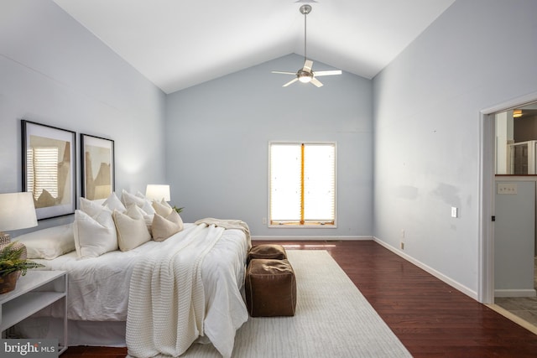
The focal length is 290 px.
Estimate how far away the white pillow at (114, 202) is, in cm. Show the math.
Opposite edges: (107, 197), (124, 212)
True size ≈ 26.4 cm
Size in pixels = √((124 - 107)² + (212 - 197)²) = 23 px
Distance = focal length · true size / size in pixels = 290 · 26.4 / 23 = 332.9 cm
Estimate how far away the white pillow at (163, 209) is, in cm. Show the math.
Opposite edges: (153, 209), (173, 209)
True size ≈ 25.2 cm
Size in pixels = 173 - 153 = 20 px
Distance = focal length · true size / size in pixels = 290 · 25.2 / 20 = 365.4 cm
